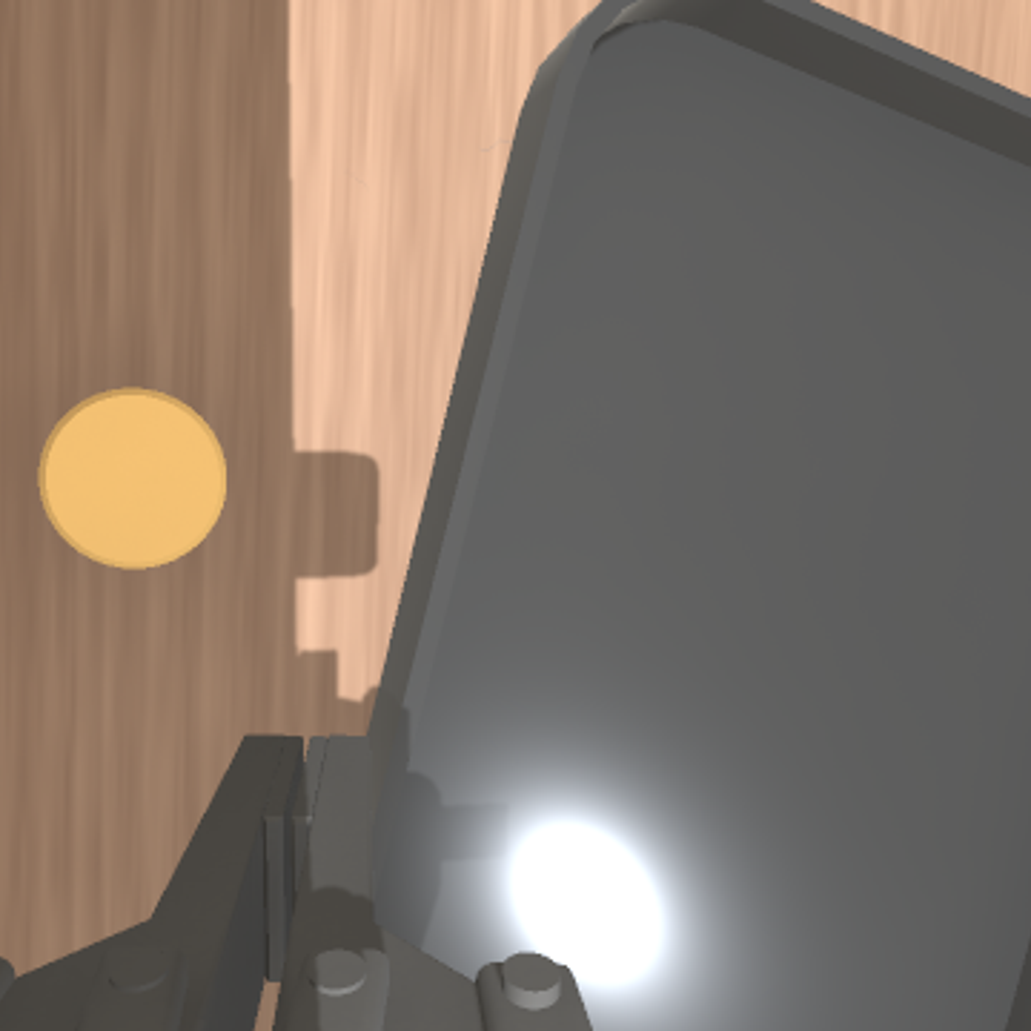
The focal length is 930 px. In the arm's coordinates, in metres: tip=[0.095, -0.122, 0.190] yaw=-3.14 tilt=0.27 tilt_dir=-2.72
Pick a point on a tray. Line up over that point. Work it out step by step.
Tray: pixel (811, 534)
Going straight down, the gripper lands at: (247, 642)
Gap right in the picture: about 0.148 m
Gap up in the picture: about 0.024 m
Picture right, in the arm's axes = (cos(yaw), sin(yaw)) = (cos(-3.14), sin(-3.14)) = (-1.000, -0.002)
Picture up, in the arm's axes = (-sin(yaw), cos(yaw)) = (0.002, -1.000)
Move = gap right * picture right + gap up * picture up = 0.148 * (-1.000, -0.002) + 0.024 * (0.002, -1.000) = (-0.148, -0.024) m
New position = tip + move = (0.095, -0.122) + (-0.148, -0.024) = (-0.053, -0.146) m
Distance to move = sqrt((-0.148)^2 + (-0.024)^2) = 0.150 m
Lined up before the move (within 0.02 m)? 0.150 >= 0.02, so no
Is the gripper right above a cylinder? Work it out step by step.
Cylinder: pixel (133, 479)
Going straight down, the gripper lands at: (247, 642)
Gap right in the picture: about -0.024 m
Gap up in the picture: about 0.039 m
Picture right, in the arm's axes = (cos(yaw), sin(yaw)) = (cos(-3.14), sin(-3.14)) = (-1.000, -0.002)
Picture up, in the arm's axes = (-sin(yaw), cos(yaw)) = (0.002, -1.000)
Move = gap right * picture right + gap up * picture up = -0.024 * (-1.000, -0.002) + 0.039 * (0.002, -1.000) = (0.024, -0.039) m
New position = tip + move = (0.095, -0.122) + (0.024, -0.039) = (0.119, -0.161) m
Distance to move = sqrt(0.024^2 + (-0.039)^2) = 0.046 m
Lined up (within 0.02 m)? 0.046 >= 0.02, so no
